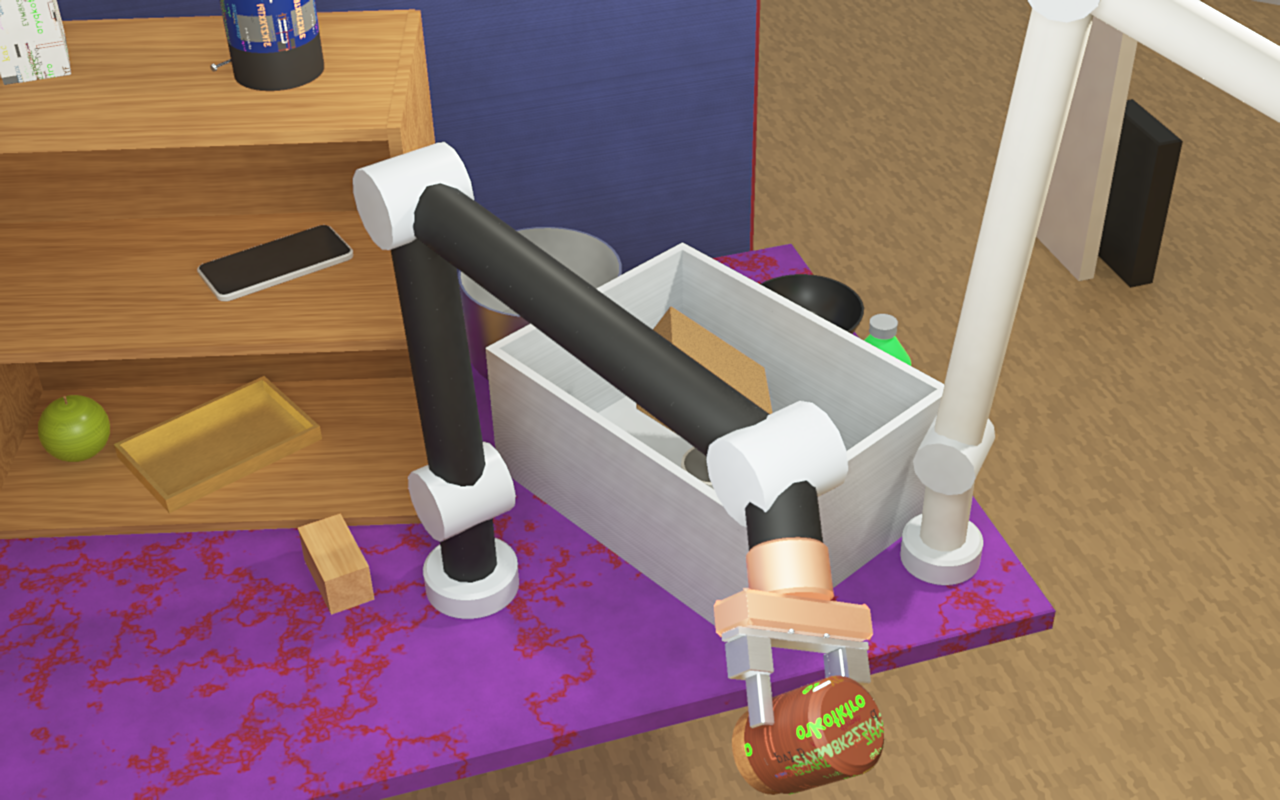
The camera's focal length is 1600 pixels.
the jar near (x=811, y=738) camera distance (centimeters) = 111
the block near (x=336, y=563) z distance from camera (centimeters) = 166
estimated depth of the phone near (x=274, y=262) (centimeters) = 172
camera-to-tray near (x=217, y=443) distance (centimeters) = 187
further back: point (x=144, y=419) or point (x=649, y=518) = point (x=144, y=419)
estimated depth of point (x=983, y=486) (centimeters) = 303
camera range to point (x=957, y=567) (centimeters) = 166
